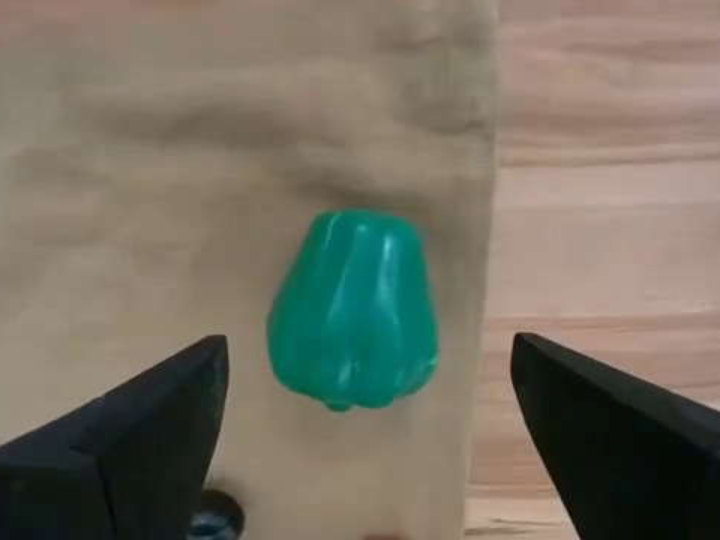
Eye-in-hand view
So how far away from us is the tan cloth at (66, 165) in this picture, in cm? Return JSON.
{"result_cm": 14.7}
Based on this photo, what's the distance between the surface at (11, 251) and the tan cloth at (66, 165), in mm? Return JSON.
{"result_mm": 39}
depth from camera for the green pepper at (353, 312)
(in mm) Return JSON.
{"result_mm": 132}
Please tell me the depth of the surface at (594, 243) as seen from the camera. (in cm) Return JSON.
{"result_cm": 16.4}
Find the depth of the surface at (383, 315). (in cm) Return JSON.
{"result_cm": 13.2}
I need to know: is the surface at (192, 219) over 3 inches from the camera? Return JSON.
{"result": true}
